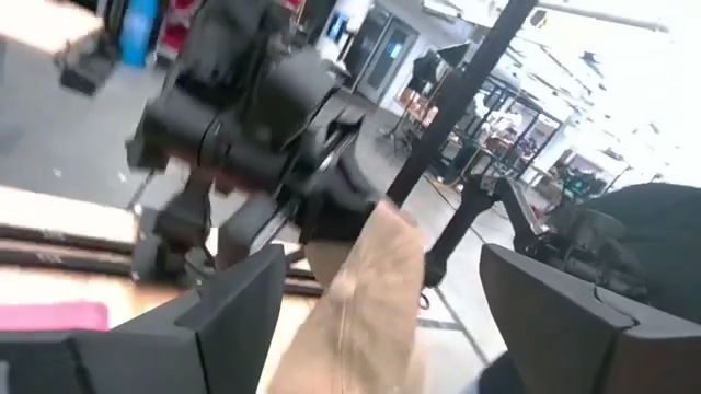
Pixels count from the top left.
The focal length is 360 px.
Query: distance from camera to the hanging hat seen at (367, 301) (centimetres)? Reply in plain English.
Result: In this image, the depth of the hanging hat seen at (367, 301) is roughly 19.8 centimetres.
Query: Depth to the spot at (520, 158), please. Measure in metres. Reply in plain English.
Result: The spot at (520, 158) appears at a camera distance of 5.416 metres.
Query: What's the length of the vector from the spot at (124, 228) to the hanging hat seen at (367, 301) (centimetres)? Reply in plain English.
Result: Straight-line distance, the spot at (124, 228) to the hanging hat seen at (367, 301): 68.4 centimetres.
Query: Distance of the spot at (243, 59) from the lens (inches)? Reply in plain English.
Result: The depth of the spot at (243, 59) is 9.8 inches.
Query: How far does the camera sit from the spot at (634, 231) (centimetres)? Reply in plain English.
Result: The range from the camera to the spot at (634, 231) is 71.2 centimetres.
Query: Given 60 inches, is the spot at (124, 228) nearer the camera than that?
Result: Yes.
